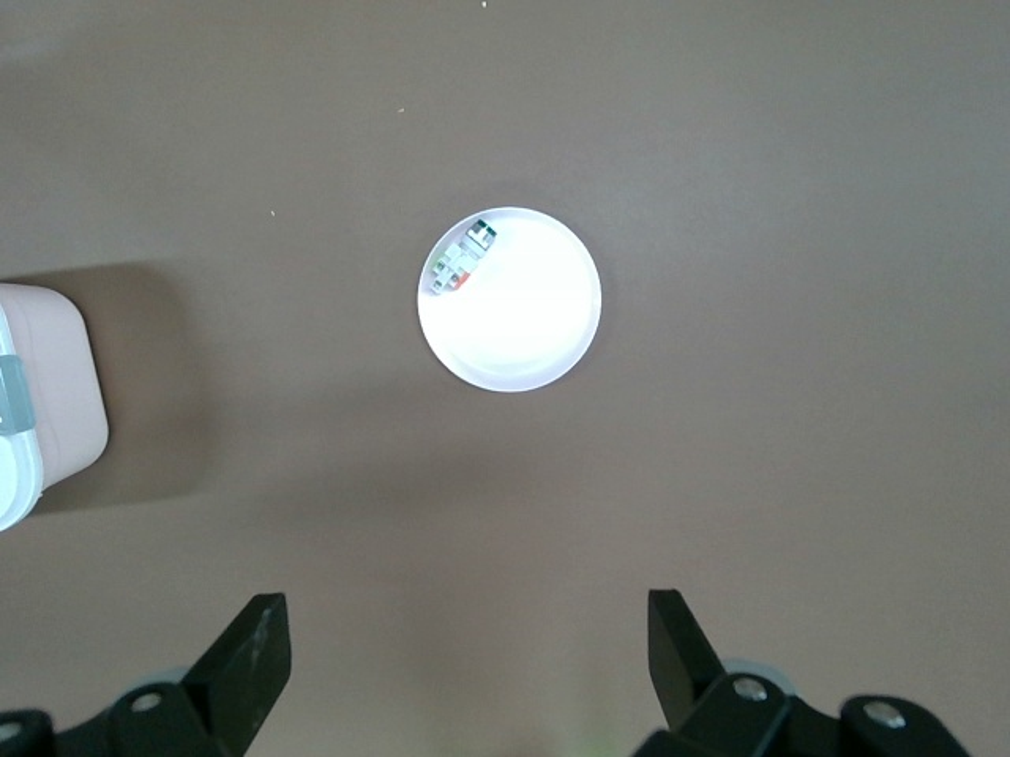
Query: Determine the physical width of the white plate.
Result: approximately 185mm
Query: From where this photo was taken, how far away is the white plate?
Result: approximately 630mm
